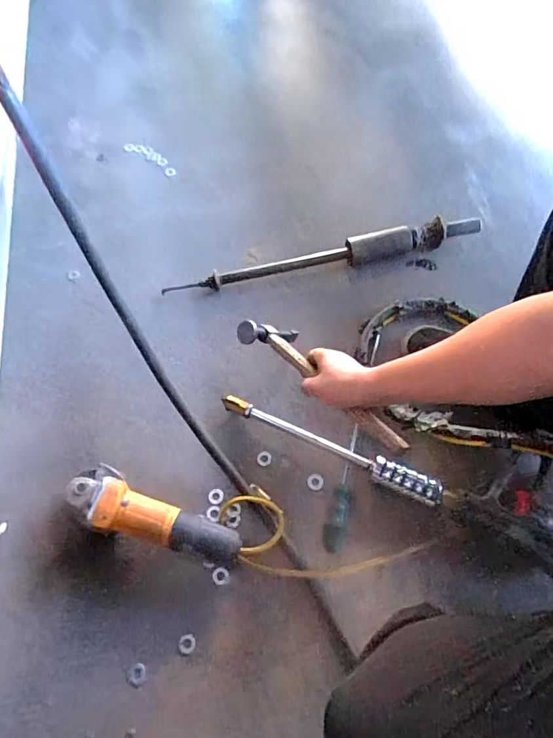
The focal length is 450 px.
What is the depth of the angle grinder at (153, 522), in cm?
65.2
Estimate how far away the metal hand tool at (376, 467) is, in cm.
72.2
